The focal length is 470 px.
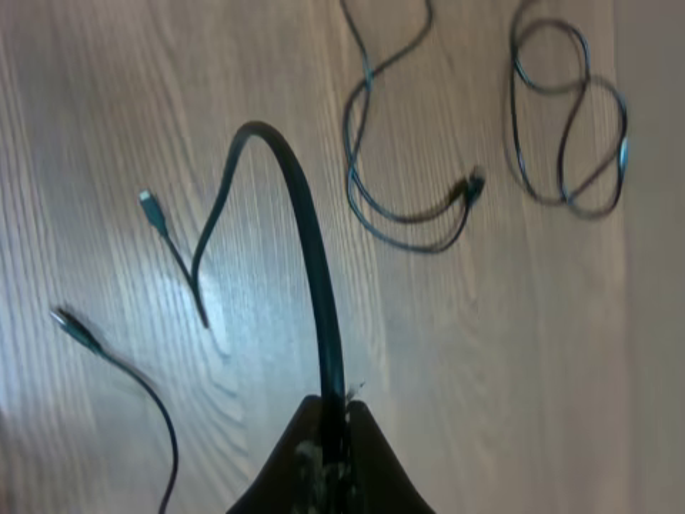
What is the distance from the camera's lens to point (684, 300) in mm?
574

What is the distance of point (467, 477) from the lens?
560 millimetres

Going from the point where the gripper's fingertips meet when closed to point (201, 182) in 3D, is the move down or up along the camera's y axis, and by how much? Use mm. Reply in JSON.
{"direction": "up", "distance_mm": 100}

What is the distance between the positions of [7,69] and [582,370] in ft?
2.318

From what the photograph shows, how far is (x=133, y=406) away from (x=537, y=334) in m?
0.468

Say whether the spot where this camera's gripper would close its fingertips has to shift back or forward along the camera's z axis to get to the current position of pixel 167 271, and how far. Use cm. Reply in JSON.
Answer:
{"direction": "forward", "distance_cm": 31.1}

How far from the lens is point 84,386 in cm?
38.7

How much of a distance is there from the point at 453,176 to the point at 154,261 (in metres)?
0.321

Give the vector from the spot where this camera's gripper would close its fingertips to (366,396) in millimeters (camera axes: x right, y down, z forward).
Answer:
(26, 115, 399)

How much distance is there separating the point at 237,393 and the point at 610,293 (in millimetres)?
511

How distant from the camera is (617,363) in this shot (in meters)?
0.649

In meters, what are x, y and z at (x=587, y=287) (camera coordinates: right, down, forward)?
(0.325, 0.041, 0.613)

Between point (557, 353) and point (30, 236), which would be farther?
point (557, 353)

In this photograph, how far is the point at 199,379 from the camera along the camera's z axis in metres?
0.425

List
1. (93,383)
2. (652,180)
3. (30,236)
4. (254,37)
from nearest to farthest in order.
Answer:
1. (30,236)
2. (93,383)
3. (254,37)
4. (652,180)

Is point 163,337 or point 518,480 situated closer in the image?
point 163,337

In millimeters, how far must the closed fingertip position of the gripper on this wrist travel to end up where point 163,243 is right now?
348

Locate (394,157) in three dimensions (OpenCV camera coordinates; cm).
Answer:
(5.4, -10.3, 48.4)

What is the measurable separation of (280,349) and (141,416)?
0.135m

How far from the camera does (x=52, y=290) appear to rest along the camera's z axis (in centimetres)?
37.2

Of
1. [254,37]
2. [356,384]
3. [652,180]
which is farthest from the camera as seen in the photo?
[652,180]

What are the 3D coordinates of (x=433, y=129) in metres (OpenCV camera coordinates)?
(0.098, -0.138, 0.500)

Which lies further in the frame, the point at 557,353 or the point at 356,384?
the point at 557,353

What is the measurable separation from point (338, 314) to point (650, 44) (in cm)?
49.6

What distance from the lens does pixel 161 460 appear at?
16.43 inches

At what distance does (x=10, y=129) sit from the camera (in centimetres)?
35.2

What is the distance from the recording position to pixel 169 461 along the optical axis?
42.0cm
